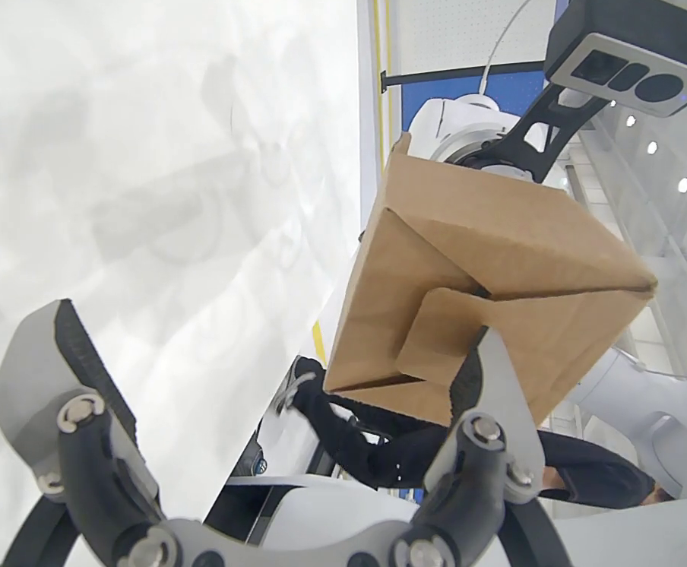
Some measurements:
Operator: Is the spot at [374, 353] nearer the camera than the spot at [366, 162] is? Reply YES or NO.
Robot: YES.
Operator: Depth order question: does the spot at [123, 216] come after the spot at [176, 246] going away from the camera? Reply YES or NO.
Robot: NO.
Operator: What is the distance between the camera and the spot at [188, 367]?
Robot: 0.262 m.
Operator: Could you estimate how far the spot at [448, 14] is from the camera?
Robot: 2.504 m.
